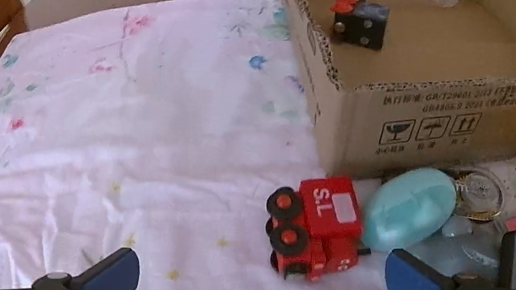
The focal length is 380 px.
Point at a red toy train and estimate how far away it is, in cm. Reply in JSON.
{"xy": [313, 225], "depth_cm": 18.8}
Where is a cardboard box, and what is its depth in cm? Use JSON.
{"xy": [474, 81], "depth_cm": 18.1}
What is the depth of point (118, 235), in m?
0.212
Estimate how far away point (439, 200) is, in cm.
18.0
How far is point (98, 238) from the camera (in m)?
0.210
